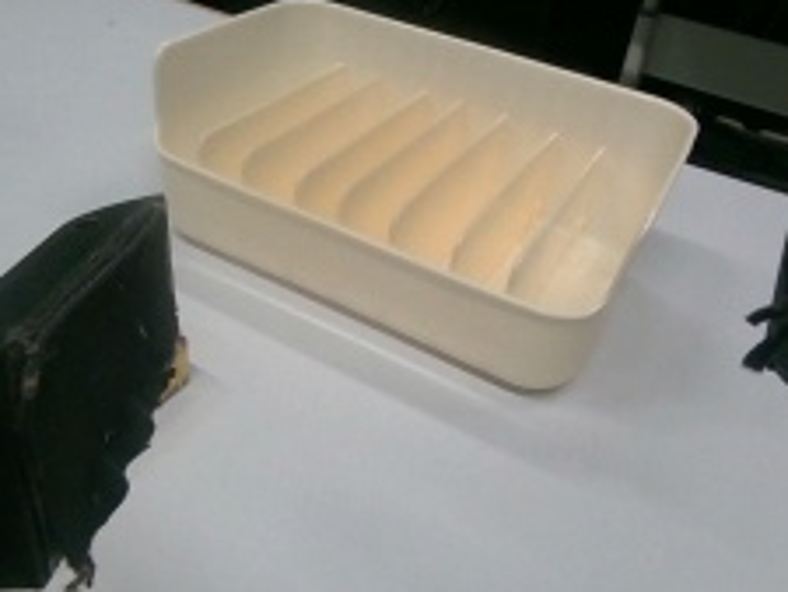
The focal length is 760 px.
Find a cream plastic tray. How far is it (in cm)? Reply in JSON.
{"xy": [485, 232], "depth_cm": 31.6}
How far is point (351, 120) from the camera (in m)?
0.407
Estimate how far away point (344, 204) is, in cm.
32.7
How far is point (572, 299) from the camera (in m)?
0.373
